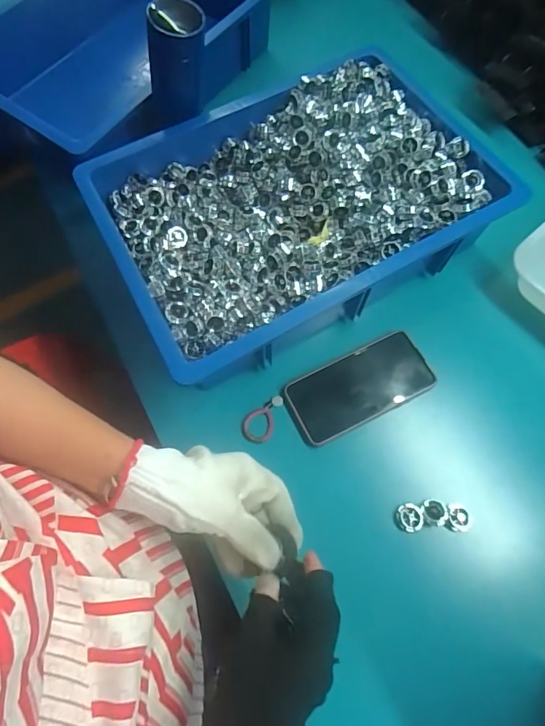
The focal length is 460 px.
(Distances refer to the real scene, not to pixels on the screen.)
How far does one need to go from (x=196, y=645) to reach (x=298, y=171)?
0.520 metres

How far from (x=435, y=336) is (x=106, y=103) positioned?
0.696 metres

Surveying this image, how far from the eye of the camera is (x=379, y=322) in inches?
23.05

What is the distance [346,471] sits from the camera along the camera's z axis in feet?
1.814

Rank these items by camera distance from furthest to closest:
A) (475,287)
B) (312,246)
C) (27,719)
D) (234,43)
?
(234,43), (475,287), (312,246), (27,719)

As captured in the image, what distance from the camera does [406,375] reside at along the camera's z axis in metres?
0.558

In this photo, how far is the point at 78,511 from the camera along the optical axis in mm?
323

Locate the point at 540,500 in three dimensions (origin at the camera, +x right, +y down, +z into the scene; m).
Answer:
(0.297, 0.148, 0.536)

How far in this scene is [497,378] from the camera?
0.590 m

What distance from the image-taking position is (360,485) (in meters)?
0.545

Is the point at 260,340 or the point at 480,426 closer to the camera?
the point at 260,340

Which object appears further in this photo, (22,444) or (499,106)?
(499,106)

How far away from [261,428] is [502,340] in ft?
1.120

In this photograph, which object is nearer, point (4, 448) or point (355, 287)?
point (4, 448)

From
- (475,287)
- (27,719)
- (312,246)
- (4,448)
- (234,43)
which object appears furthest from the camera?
(234,43)

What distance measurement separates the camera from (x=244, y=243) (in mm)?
514

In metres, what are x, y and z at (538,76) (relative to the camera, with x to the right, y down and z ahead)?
(0.416, -0.449, 0.677)

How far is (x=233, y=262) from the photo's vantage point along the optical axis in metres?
0.508

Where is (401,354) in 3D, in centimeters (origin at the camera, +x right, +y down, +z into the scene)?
(15.8, -1.4, 56.7)

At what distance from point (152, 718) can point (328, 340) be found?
0.395 m

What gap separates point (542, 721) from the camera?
0.465 m

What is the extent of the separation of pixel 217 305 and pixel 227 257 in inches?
2.40

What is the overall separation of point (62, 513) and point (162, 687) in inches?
5.23
